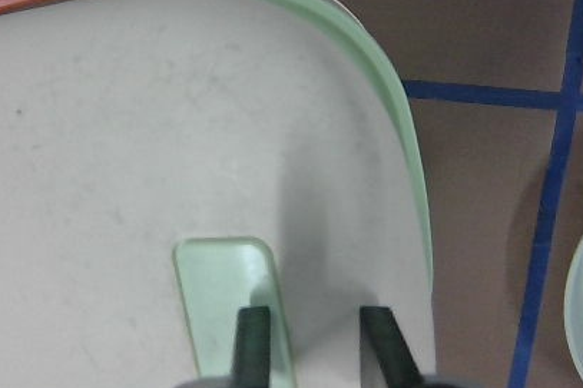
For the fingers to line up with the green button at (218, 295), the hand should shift 2.5 cm to the left.
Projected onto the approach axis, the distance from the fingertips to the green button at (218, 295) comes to 2.1 cm.
